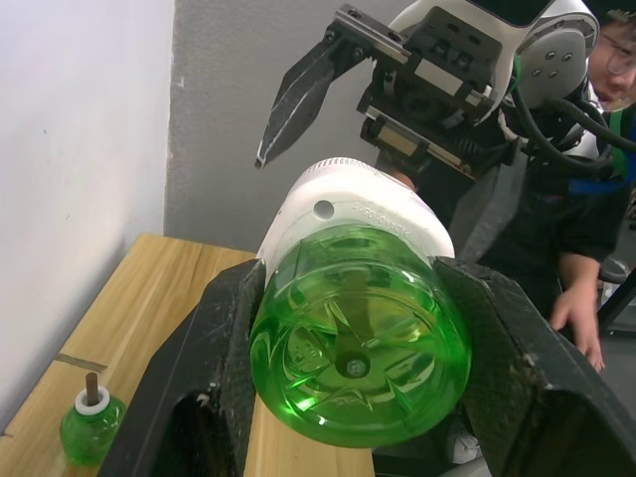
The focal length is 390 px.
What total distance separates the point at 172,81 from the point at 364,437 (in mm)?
699

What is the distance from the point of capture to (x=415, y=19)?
162 millimetres

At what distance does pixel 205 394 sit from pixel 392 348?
0.04 metres

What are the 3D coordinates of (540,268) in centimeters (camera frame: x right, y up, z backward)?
(55.8, -8.2, -99.4)

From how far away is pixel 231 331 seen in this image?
0.224 ft

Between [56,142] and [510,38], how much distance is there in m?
0.38

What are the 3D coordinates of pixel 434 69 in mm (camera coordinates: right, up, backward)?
(47, 67, -159)

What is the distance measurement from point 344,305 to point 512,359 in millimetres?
30

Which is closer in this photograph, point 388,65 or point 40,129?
point 388,65

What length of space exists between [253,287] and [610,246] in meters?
1.12

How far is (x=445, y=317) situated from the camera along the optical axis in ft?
0.25

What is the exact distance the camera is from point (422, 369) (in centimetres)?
7.8

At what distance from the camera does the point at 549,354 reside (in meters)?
0.06

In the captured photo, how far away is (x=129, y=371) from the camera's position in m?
0.35

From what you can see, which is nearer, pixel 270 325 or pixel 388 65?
pixel 270 325

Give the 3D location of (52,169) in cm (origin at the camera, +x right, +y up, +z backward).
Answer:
(-24.7, 6.2, -36.4)

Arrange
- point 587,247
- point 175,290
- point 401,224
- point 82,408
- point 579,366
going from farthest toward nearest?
point 587,247 → point 175,290 → point 82,408 → point 401,224 → point 579,366

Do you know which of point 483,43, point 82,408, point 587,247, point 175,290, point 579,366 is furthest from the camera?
point 587,247

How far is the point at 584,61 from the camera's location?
0.21 m

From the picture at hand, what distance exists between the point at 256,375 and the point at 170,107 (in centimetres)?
69.2

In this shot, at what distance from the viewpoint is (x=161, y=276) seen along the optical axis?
18.25 inches

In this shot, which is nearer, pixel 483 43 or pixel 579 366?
pixel 579 366

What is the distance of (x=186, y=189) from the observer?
0.75m
